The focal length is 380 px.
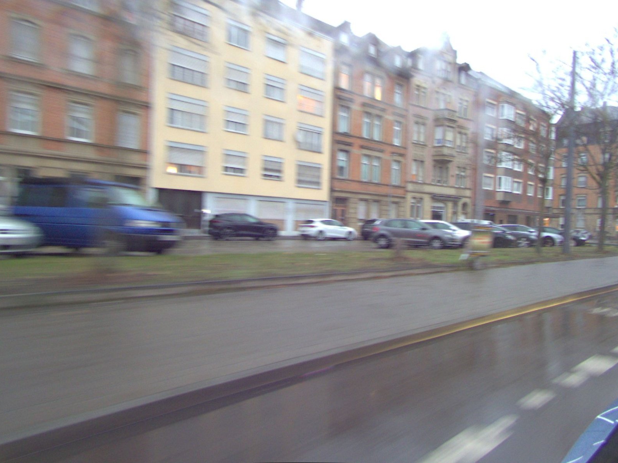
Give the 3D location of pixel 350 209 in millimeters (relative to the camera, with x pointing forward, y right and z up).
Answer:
(31903, 3429, 1747)

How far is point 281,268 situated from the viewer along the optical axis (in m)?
8.05

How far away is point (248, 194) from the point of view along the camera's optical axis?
2600 centimetres

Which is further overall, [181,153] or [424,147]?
[424,147]

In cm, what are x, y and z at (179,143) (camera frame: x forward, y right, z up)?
(2289, -781, 510)

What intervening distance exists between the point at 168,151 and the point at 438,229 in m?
15.8

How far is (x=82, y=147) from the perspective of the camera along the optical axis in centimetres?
1978

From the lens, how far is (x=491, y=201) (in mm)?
43377

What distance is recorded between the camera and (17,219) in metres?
8.29

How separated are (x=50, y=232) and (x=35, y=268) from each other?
3.16 meters

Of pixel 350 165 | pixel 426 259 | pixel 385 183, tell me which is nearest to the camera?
pixel 426 259

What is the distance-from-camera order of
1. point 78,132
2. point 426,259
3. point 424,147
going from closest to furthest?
point 426,259 → point 78,132 → point 424,147

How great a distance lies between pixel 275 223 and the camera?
22.5 meters

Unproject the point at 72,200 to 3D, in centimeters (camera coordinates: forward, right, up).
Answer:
(941, -588, 76)

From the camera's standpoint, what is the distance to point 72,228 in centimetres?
932

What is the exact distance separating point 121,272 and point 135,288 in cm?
87

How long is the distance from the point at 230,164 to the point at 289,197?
512 cm

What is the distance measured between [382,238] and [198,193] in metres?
12.2

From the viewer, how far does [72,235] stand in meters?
9.38

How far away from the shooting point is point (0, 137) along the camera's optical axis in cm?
1771

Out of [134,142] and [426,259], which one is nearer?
[426,259]

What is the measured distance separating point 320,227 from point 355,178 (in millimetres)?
8455

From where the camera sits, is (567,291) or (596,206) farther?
(596,206)
